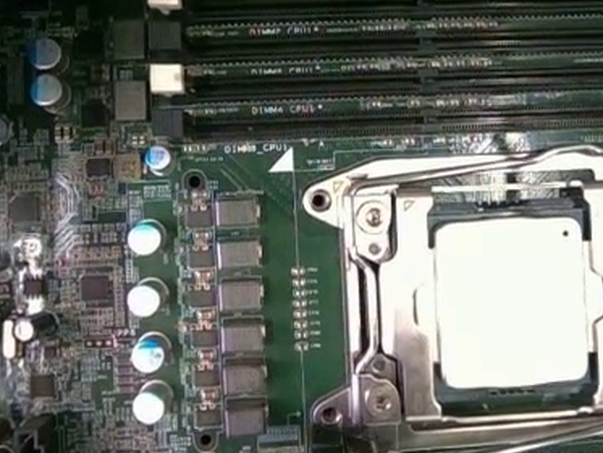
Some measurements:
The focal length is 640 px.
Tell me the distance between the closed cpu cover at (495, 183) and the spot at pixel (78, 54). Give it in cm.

around 11.3 centimetres

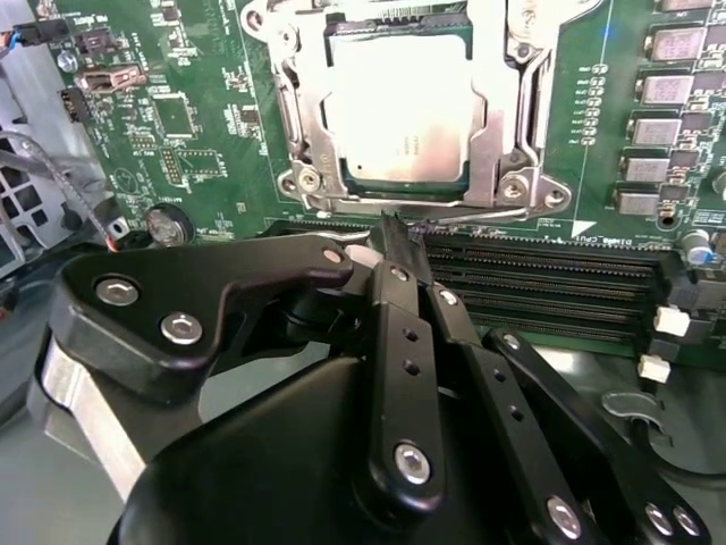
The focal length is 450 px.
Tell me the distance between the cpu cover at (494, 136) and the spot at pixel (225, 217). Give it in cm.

around 11.7 centimetres

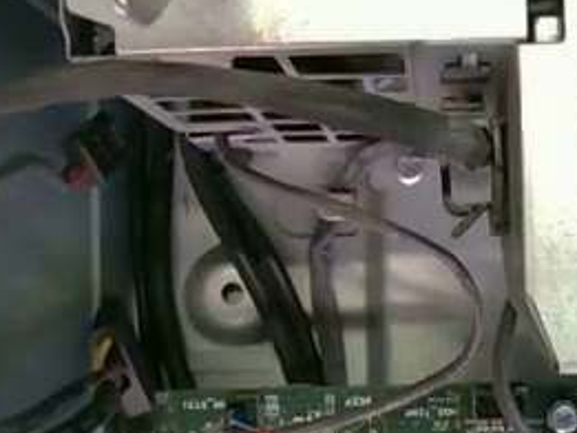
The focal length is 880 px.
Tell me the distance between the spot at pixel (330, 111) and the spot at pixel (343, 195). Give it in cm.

around 10.3 centimetres

